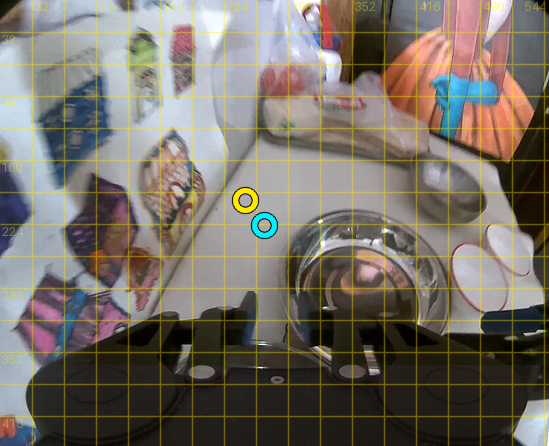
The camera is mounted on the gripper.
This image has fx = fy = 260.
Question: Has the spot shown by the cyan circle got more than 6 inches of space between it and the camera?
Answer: yes

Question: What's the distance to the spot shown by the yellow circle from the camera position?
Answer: approx. 12.3 inches

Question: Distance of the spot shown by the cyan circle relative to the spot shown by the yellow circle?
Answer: approx. 1.8 inches

